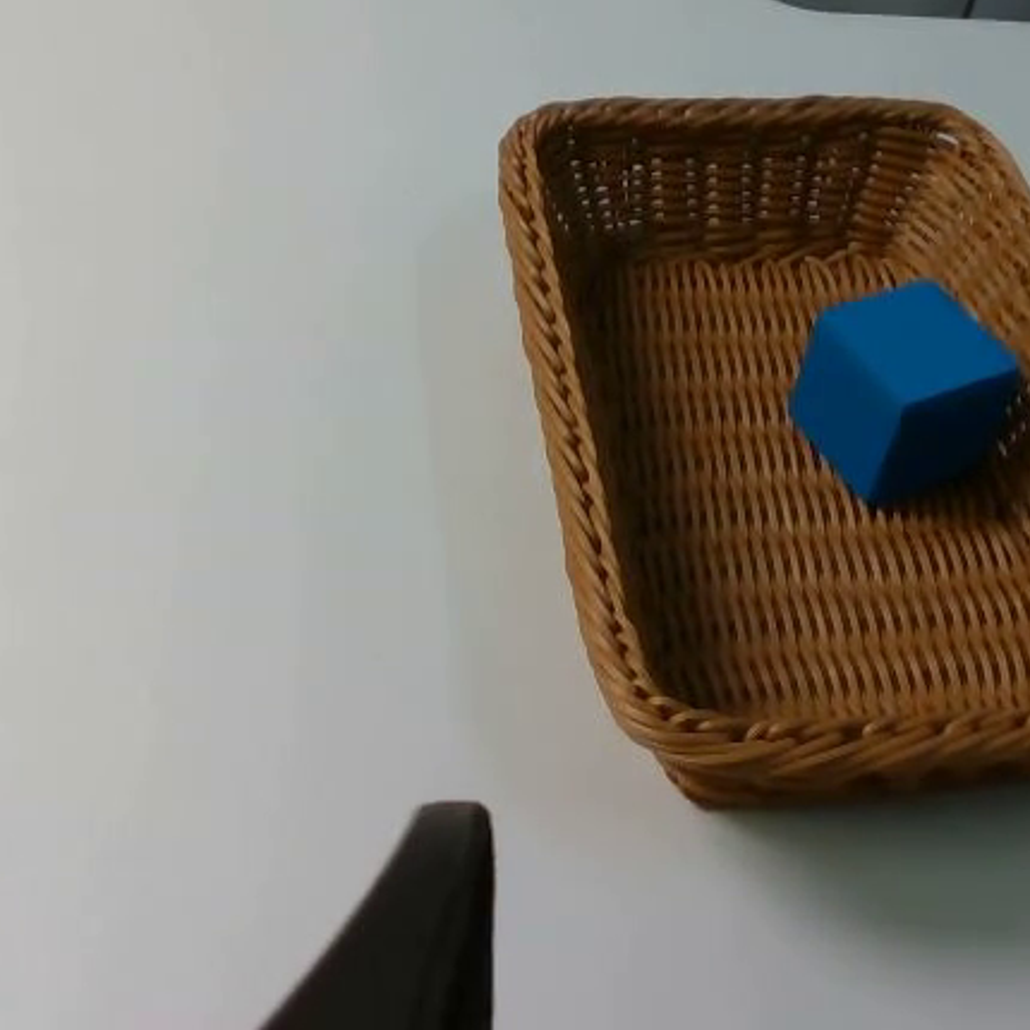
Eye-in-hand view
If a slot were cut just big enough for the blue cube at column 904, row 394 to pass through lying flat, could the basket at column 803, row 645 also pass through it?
No.
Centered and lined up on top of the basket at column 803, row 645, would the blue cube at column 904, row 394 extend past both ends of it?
No.
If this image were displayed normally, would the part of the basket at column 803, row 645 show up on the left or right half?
Right.
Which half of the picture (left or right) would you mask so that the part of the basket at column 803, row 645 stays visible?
Left.
